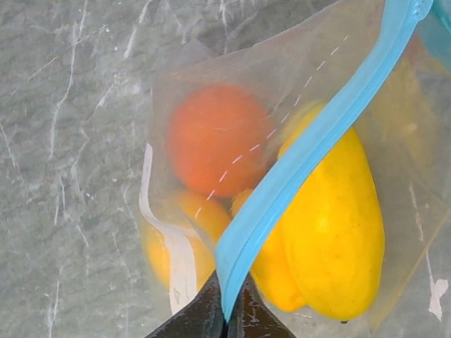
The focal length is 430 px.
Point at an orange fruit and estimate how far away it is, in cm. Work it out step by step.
Pixel: (219, 125)
Edge pixels: (220, 84), (220, 196)
Span in pixels = 196 - 84 = 112 px
Real span ≈ 8.6 cm
Depth = focal length · real span / span in pixels = 430 · 8.6 / 112 = 33.0 cm
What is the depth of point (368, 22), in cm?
31.8
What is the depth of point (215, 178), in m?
0.341
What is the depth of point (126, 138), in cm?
35.2
